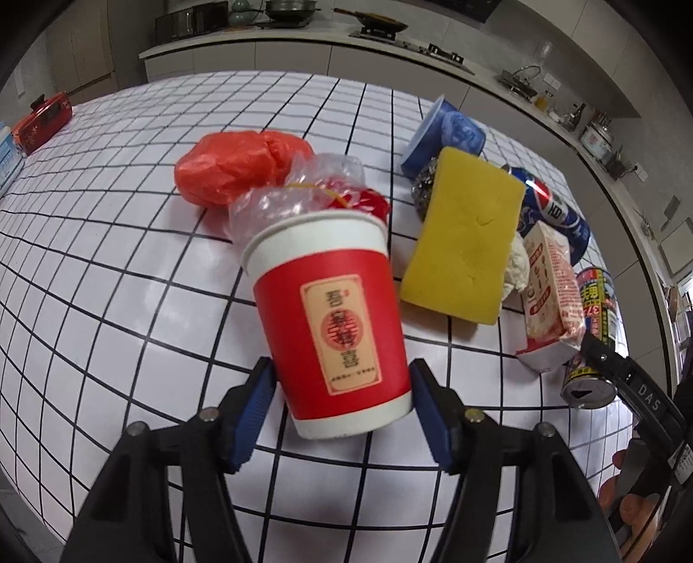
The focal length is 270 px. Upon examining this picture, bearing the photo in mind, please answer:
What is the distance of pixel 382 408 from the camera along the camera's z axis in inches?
3.65

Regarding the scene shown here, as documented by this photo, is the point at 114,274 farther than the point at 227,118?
No

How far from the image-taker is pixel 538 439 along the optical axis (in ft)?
0.19

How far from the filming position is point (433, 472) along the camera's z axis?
0.389 ft

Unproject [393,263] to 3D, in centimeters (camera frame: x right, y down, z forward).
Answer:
(3.7, -2.2, 17.6)

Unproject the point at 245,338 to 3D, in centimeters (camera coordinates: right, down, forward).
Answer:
(-5.1, 2.4, 13.8)

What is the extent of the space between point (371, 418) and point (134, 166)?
0.990ft

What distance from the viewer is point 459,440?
67 millimetres

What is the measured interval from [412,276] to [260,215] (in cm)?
8.8

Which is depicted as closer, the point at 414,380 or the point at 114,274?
the point at 414,380

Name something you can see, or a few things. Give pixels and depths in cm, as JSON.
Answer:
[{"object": "red cup", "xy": [331, 320], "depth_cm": 9.3}]

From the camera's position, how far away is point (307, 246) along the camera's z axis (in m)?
0.10

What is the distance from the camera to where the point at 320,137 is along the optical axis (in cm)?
23.5

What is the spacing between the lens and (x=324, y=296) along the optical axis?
94 mm

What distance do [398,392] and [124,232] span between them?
221mm

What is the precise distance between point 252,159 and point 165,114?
26.8 centimetres

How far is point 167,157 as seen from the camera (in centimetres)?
19.7

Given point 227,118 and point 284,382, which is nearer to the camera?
point 284,382
